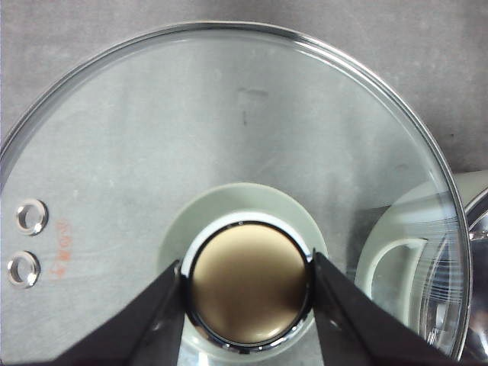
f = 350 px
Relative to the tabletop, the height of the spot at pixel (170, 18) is 0.0 cm.
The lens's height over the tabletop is 36.8 cm.
